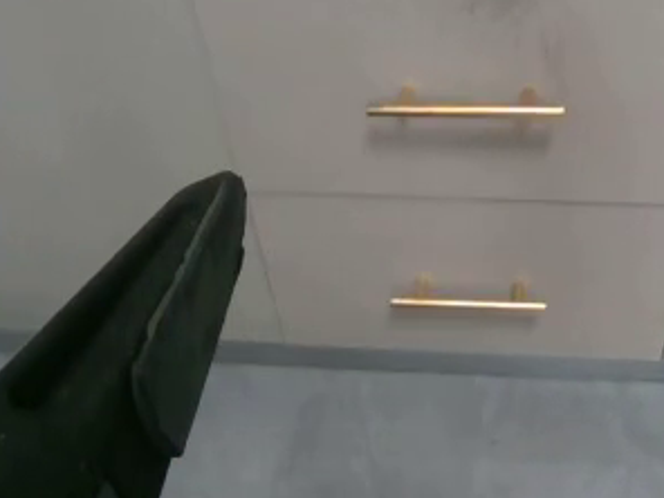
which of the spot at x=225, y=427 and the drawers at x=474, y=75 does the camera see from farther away spot at x=225, y=427
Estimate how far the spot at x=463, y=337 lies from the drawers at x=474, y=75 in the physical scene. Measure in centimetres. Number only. 37.3
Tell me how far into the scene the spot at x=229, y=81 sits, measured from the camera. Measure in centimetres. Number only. 63.5
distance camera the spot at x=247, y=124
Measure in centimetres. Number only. 66.6
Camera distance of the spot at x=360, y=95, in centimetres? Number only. 62.2
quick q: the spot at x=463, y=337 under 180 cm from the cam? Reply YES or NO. YES
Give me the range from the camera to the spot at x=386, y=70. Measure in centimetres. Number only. 59.9
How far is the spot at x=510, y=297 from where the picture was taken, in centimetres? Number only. 78.0
